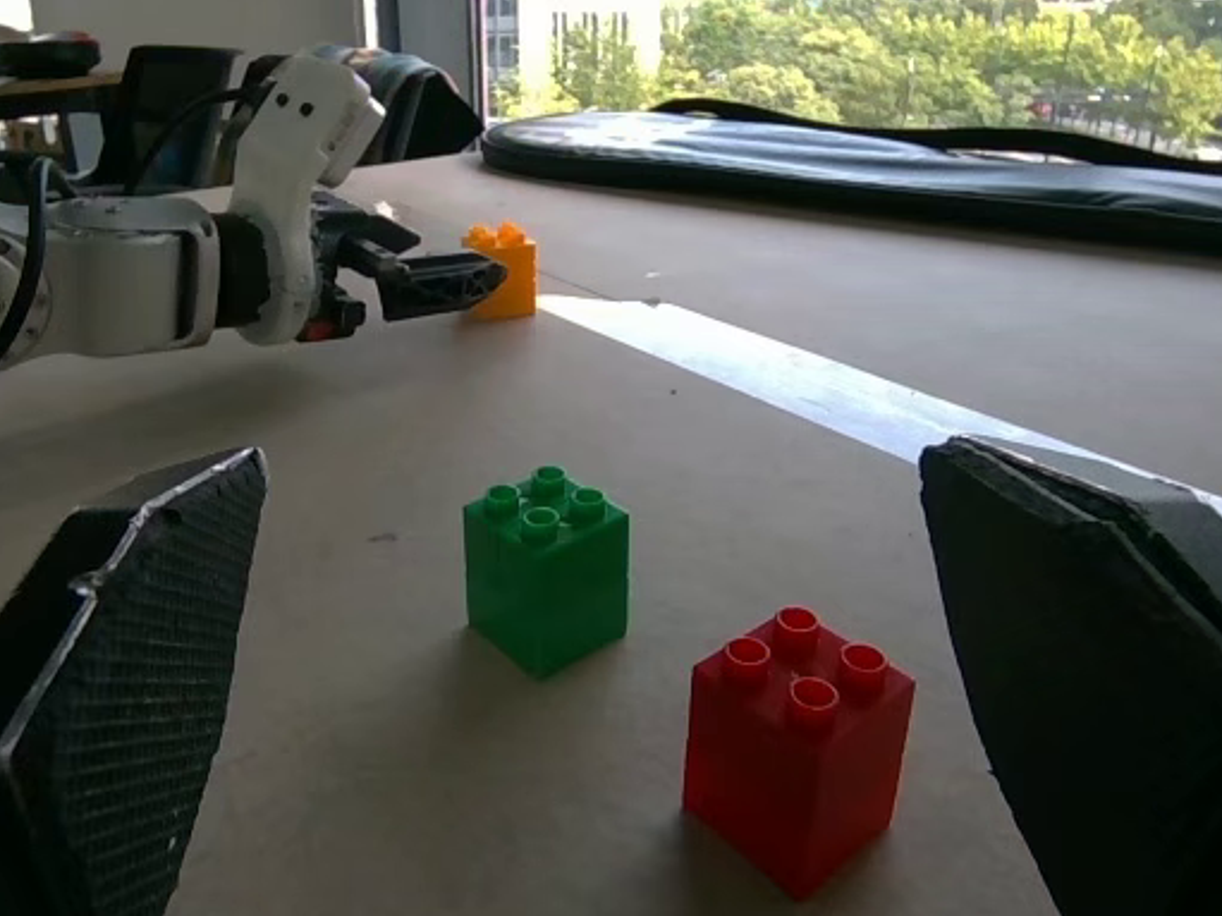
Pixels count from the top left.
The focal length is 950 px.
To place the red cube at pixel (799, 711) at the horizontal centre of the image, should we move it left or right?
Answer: Left.
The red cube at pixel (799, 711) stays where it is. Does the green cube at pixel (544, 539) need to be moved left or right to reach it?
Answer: Right.
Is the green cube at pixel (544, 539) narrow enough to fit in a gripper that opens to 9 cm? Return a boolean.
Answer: True
